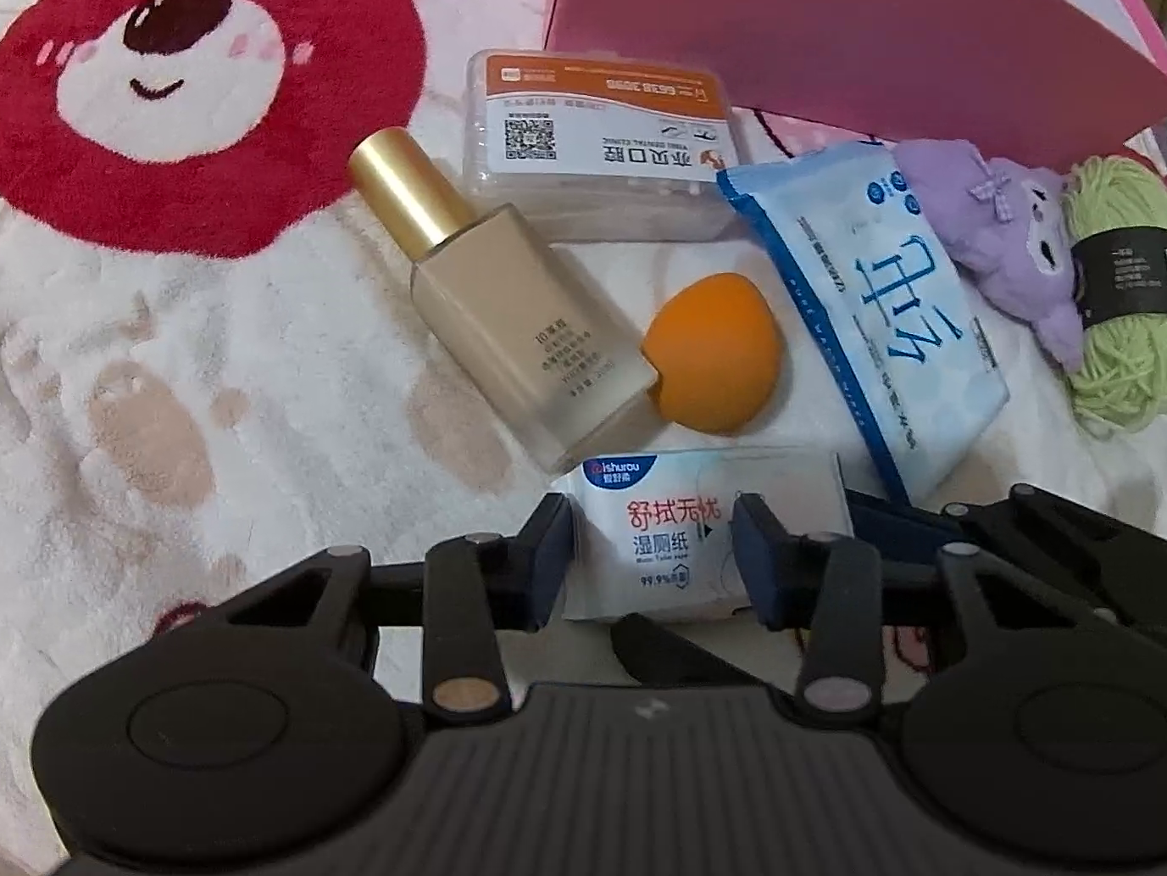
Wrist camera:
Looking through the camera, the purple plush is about 22.3 cm away.
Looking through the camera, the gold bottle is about 15.5 cm away.
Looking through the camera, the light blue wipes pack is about 19.8 cm away.
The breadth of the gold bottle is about 3.8 cm.
